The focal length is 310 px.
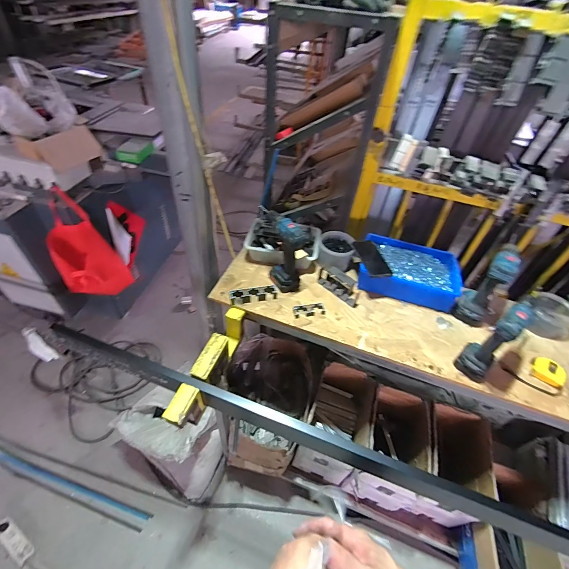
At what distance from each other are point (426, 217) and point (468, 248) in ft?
0.769

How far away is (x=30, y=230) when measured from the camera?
123.8 cm

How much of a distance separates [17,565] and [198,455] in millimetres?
721

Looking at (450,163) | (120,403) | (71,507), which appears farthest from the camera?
(120,403)

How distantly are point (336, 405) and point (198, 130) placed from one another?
1159 millimetres

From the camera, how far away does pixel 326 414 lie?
4.299 feet

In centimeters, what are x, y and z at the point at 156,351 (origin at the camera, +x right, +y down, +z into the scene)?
(-73.6, 38.4, 176.7)

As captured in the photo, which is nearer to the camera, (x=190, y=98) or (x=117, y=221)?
(x=190, y=98)

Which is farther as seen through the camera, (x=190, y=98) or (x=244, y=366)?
(x=244, y=366)

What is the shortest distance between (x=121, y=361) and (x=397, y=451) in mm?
1055

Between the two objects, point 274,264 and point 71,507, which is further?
point 71,507

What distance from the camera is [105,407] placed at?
156.5cm

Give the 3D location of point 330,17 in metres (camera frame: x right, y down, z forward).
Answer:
(0.101, -0.595, 0.672)

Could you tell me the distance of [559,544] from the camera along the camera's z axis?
0.623 m

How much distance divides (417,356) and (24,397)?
6.113 feet

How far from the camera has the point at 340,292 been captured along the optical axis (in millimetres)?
937

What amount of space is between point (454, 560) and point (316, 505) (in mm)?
565

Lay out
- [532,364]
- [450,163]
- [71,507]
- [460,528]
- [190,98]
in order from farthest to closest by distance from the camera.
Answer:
[71,507]
[460,528]
[450,163]
[532,364]
[190,98]

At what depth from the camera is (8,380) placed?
62.61 inches

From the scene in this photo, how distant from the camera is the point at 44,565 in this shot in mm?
1176

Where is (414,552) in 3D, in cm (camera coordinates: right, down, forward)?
(51.8, 107.3, 124.6)

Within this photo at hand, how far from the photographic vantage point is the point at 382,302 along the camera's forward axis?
950 mm

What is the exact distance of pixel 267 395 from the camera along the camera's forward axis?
1.296 m
